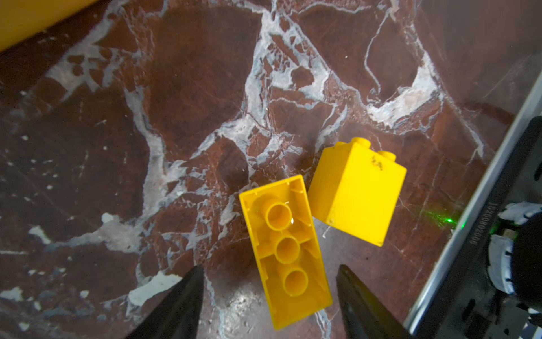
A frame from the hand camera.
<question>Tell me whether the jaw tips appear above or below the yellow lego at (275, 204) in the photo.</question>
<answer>below</answer>
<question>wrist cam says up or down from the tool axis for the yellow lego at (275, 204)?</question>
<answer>up</answer>
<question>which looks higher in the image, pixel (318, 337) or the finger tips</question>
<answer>the finger tips</answer>
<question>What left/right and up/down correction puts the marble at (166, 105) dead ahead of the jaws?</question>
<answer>left: 0.054 meters, then up: 0.070 meters</answer>
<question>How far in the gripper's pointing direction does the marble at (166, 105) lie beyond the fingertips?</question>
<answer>about 0.045 meters</answer>
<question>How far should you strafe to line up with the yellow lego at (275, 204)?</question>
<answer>right: 0.004 meters</answer>
